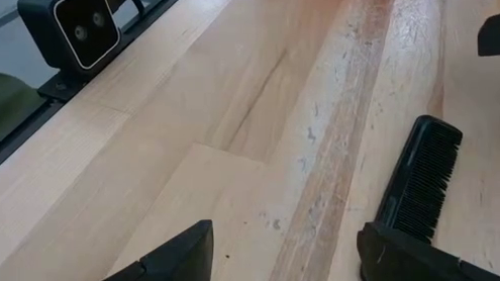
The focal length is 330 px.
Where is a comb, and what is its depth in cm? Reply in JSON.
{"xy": [424, 180], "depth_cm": 18.2}
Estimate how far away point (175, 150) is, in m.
0.192
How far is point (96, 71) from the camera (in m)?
0.224
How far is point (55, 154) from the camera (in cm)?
18.7
